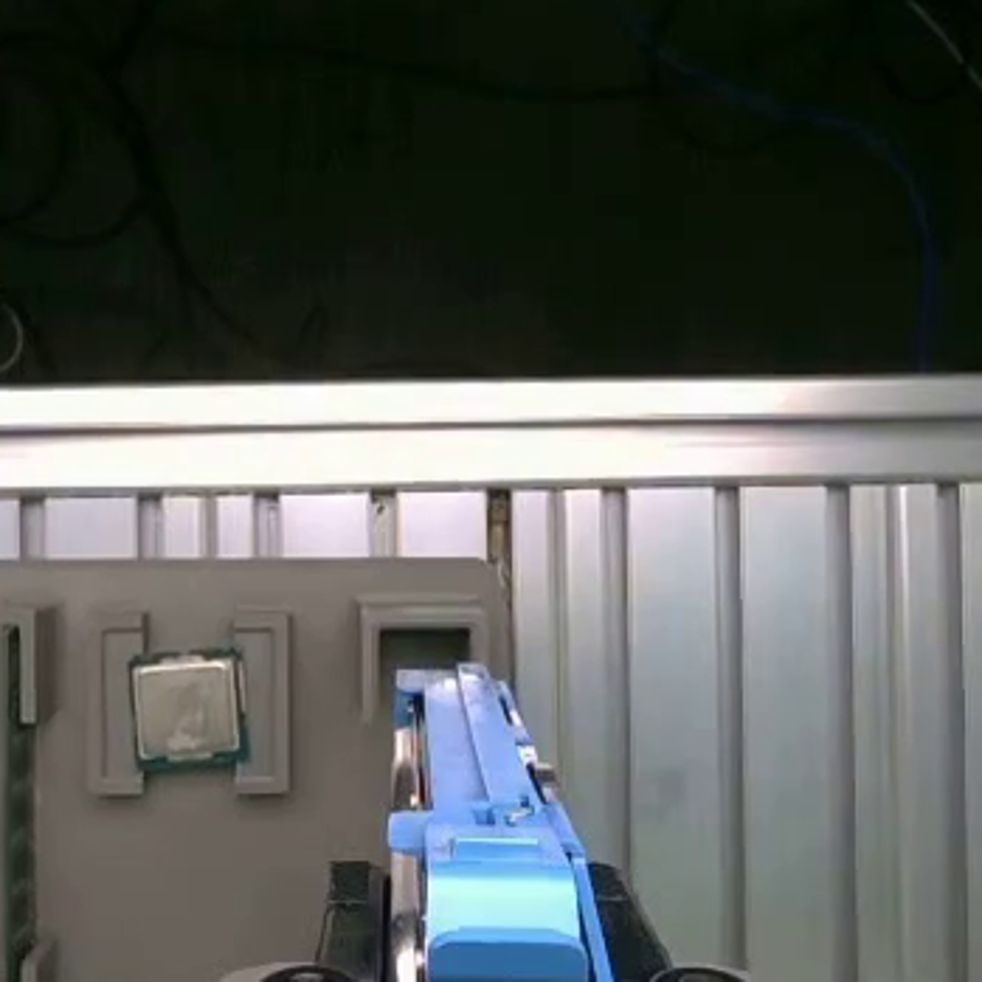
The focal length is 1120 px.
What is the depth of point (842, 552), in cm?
39.1
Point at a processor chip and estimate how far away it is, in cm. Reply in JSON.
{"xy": [184, 690], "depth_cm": 35.9}
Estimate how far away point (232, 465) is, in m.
0.382
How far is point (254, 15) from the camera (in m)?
1.215
